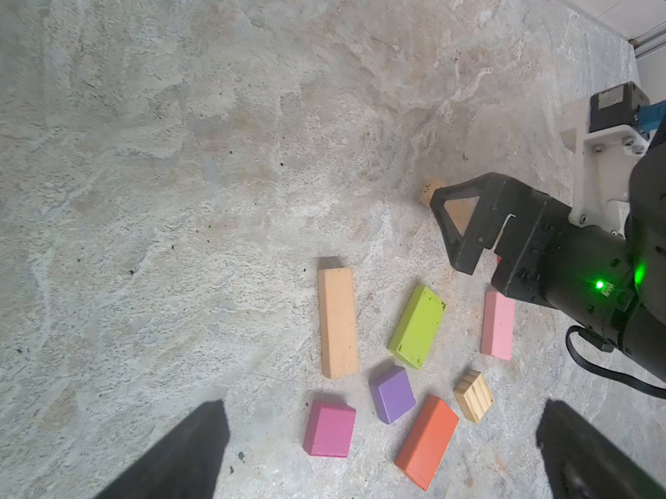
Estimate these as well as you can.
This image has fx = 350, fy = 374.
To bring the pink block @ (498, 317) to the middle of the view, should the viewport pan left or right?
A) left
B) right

B)

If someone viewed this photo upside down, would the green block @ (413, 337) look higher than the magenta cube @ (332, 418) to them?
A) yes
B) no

B)

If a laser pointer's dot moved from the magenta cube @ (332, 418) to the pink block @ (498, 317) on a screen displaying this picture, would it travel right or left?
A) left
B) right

B)

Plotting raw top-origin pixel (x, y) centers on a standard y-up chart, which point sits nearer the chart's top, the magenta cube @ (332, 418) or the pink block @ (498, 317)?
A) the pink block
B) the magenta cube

B)

